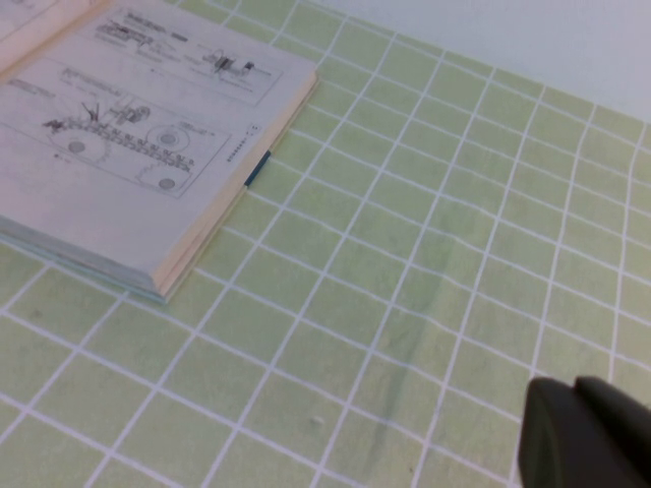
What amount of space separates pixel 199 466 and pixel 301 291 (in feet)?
0.398

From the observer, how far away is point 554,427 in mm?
97

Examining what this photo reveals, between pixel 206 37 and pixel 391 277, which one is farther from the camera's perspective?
pixel 206 37

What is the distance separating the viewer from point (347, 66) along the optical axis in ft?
1.767

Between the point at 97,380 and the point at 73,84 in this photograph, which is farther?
the point at 73,84

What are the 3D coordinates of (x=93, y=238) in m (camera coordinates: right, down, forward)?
(-0.132, -0.011, 0.355)

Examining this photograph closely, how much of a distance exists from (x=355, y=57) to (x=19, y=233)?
0.322 metres

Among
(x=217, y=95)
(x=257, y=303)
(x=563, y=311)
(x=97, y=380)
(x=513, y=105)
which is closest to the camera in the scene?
(x=97, y=380)

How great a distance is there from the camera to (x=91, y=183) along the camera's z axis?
38.2cm

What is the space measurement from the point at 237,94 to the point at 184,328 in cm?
20.1

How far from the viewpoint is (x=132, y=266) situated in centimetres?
34.6

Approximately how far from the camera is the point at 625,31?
512 mm

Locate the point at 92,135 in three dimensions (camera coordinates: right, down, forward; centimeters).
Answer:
(-15.2, -8.0, 40.8)

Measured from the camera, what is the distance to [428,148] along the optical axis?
0.493m

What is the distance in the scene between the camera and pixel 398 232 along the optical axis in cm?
42.8

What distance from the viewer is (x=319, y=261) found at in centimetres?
39.7

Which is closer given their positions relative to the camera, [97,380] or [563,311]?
[97,380]

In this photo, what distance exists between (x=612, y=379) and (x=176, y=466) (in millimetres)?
265

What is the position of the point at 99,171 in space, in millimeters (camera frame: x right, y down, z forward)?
(-141, -54, 390)

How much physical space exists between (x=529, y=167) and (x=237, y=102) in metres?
0.238

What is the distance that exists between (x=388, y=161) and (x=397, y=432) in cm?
22.0

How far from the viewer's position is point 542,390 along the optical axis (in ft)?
0.358

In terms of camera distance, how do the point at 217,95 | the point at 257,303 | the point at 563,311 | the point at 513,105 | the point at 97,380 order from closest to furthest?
the point at 97,380, the point at 257,303, the point at 563,311, the point at 217,95, the point at 513,105
